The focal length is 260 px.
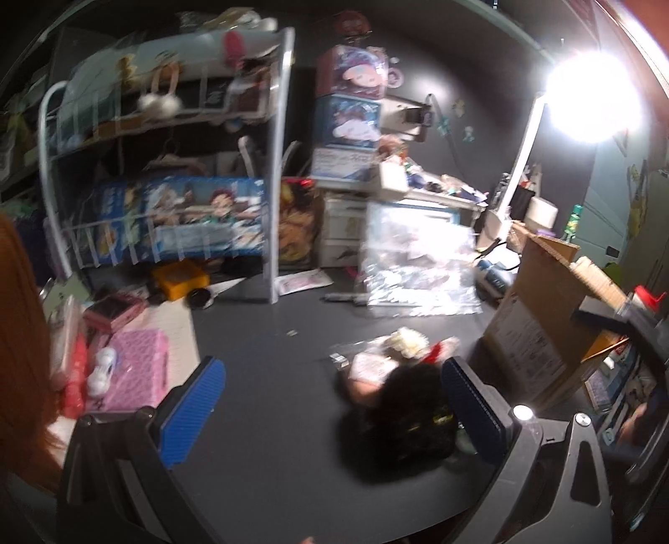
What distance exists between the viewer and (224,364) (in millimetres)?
262

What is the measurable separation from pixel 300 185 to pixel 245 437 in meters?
0.334

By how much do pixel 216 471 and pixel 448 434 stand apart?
0.209 metres

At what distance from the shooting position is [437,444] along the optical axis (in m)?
0.177

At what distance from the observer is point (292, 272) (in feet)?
1.402

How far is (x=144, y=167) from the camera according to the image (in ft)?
0.896

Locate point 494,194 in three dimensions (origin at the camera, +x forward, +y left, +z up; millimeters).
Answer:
(564, -439, 238)

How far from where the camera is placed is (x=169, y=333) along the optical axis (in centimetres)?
27.8

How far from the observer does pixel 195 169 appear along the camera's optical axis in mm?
296

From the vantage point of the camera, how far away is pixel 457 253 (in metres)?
0.395

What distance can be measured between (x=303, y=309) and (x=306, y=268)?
101mm

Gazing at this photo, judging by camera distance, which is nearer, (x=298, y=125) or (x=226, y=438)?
(x=226, y=438)

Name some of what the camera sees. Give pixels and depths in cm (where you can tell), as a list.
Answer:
- black-haired plush doll (397,419): 19.0 cm
- dark desk (268,377): 25.8 cm
- small bagged white toy (408,343): 28.0 cm
- open cardboard box (544,327): 21.0 cm
- clear plastic bag (414,268)
- bright lamp (594,101)

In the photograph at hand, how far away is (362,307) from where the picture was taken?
0.374 m

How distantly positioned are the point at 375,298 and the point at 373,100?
30.4 centimetres

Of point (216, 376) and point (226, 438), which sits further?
point (226, 438)

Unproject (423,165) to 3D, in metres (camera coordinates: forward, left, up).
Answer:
(0.522, -0.209, 0.269)

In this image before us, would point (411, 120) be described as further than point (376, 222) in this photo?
Yes
